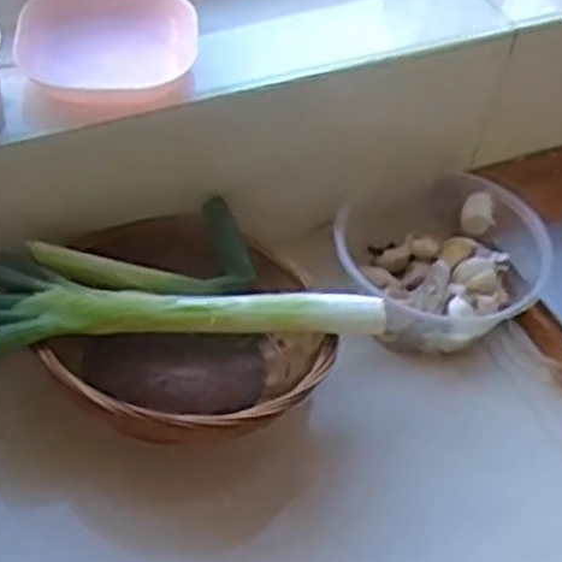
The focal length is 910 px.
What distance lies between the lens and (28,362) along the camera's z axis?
0.674m

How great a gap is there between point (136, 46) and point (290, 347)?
0.249 meters

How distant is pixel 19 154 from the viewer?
616 millimetres

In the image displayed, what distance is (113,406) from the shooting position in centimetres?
56.1

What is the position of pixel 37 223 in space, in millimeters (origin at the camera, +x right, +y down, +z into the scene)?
(-184, -44, 679)

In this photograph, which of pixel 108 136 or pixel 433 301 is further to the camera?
pixel 433 301

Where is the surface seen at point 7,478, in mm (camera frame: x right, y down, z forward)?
(-207, 149, 661)

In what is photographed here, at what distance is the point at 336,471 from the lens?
2.190 feet

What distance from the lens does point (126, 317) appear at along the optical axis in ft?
1.997

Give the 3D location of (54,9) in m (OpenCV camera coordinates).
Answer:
(-0.167, -0.199, 0.677)

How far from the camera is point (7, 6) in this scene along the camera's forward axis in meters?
0.659

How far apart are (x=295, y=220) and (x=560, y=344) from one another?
235mm

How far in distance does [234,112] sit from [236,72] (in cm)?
3.7

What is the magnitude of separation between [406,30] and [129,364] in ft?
1.113

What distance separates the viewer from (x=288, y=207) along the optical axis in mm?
783

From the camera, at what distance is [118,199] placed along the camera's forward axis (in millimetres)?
698

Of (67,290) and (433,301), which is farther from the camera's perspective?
(433,301)

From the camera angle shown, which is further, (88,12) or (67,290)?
(88,12)

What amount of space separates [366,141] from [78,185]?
0.810ft

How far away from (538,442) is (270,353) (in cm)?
20.7

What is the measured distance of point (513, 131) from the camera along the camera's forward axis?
846 mm
